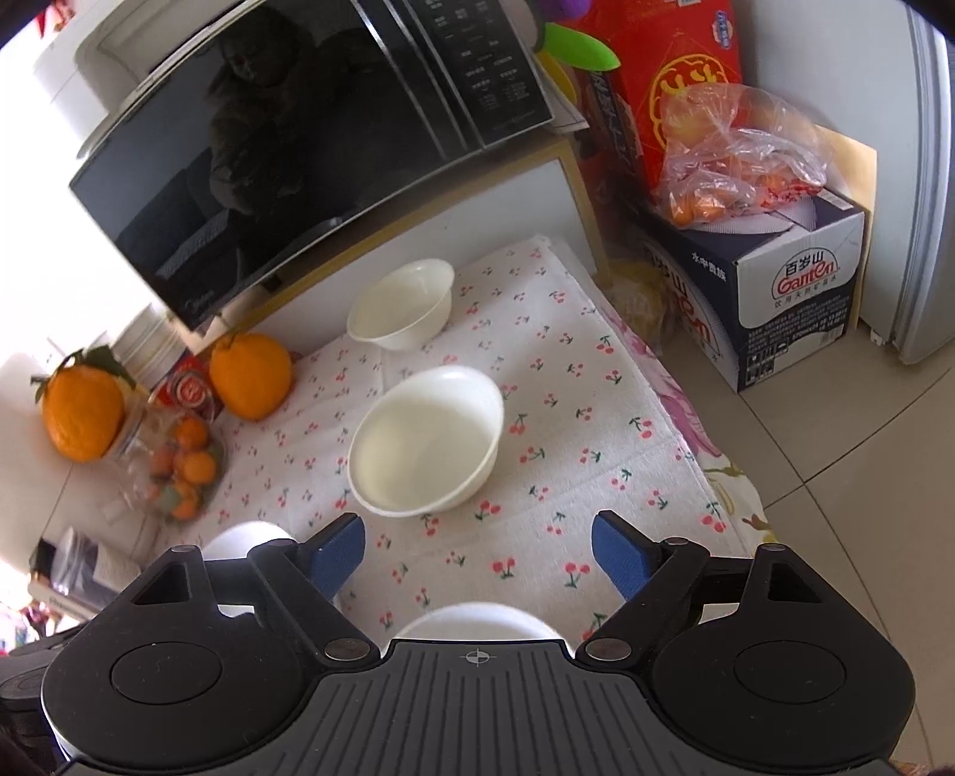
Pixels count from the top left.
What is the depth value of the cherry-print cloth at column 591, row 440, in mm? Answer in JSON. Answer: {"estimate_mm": 276}
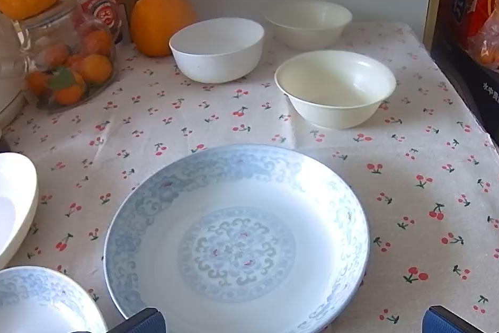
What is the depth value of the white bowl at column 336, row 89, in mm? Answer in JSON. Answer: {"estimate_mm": 404}
